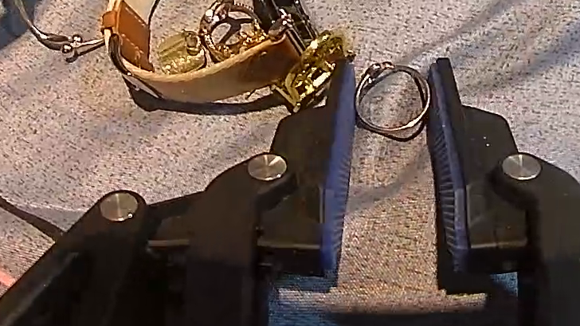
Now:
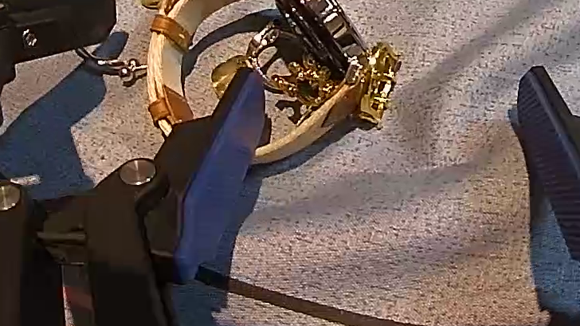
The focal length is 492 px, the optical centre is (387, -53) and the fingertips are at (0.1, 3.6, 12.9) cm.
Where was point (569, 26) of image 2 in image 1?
[536, 36]
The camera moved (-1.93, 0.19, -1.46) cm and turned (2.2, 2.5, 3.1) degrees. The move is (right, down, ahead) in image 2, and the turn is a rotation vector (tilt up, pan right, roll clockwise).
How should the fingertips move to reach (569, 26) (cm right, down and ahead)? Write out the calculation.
Same point in image 1: (536, 36)
Lens distortion: too large to triangulate
Estimated depth: about 14.7 cm
Right of the camera: about 5.8 cm
Down from the camera: about 2.5 cm
Offset = (right, down, depth) - fingertips = (5.8, 2.5, 14.7) - (0.1, 3.6, 12.9) = (5.7, -1.1, 1.8) cm
Between the fingers? no
